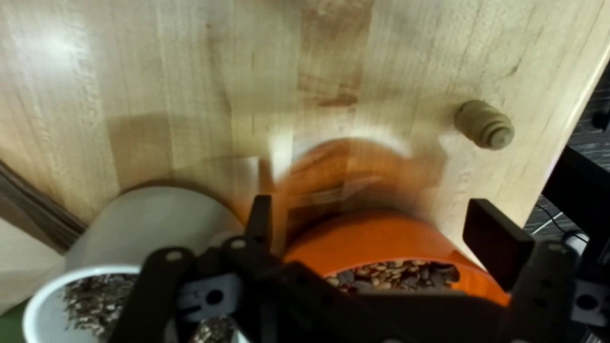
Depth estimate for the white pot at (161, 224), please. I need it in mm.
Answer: about 137 mm
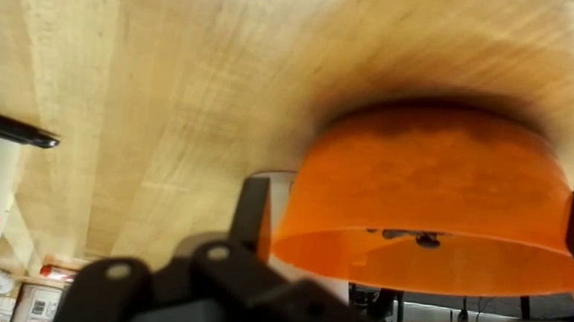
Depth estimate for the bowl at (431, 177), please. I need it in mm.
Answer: about 168 mm
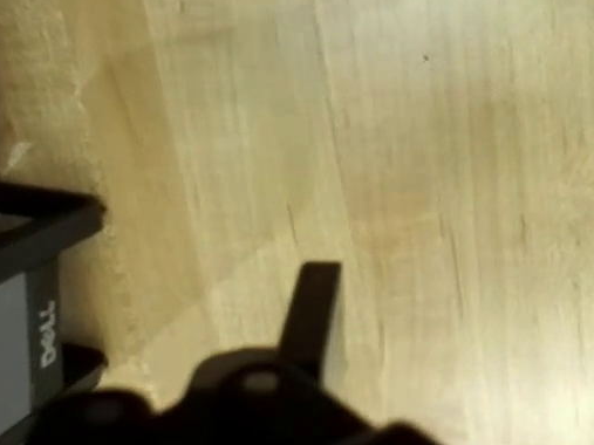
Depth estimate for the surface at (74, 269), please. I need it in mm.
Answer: about 299 mm
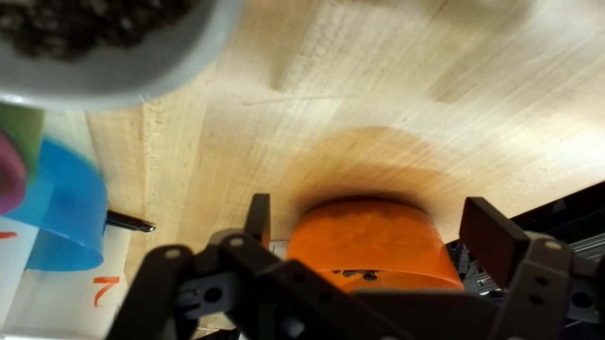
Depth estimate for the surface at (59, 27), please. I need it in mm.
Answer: about 76 mm
